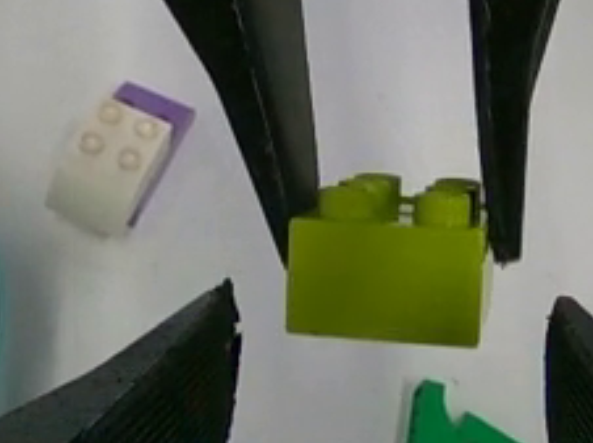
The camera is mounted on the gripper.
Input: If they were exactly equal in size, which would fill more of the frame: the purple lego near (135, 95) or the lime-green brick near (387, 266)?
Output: the lime-green brick
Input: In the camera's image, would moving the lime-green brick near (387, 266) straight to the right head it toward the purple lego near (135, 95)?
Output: no
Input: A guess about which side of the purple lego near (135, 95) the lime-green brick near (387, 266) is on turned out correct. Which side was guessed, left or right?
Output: right
